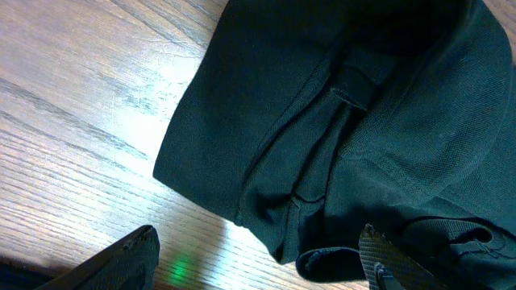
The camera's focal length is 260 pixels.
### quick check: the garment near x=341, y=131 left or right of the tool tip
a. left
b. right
b

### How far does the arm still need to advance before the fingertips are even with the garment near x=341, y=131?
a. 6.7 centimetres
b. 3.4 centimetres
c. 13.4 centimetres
a

